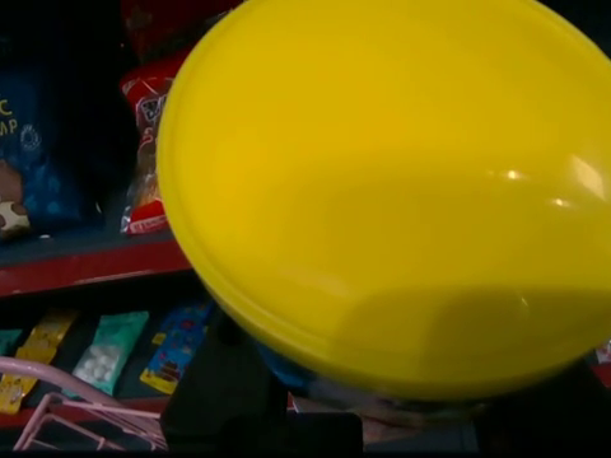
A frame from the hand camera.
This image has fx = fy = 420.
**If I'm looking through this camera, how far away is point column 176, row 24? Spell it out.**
Sixty-three centimetres

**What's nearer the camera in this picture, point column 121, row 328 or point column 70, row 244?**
Point column 70, row 244

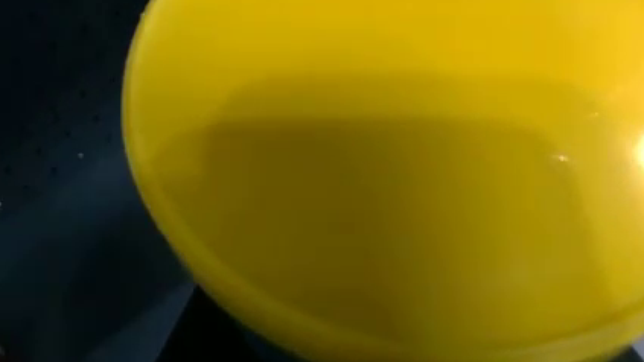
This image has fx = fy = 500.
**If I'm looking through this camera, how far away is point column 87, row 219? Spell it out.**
Forty centimetres

